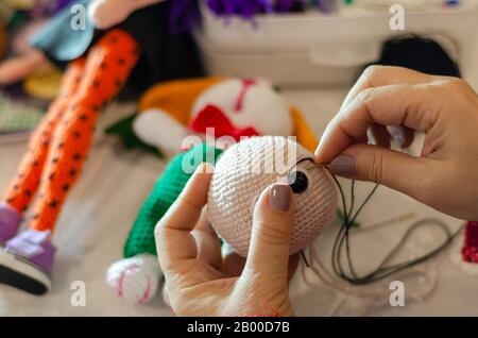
Question: Check whether the width of the crocheted doll at (x=169, y=135) is under 30 centimeters. Yes or no?
Answer: Yes

Question: What gripper opening do I need for the white crocheted ball at (x=259, y=175)?
Answer: Roughly 8.1 centimeters

Question: How far off is the white crocheted ball at (x=259, y=175) from whoever took this picture?
Answer: Roughly 55.2 centimeters

Question: At what distance from the camera does the crocheted doll at (x=169, y=135) appear?
Answer: Roughly 72.3 centimeters

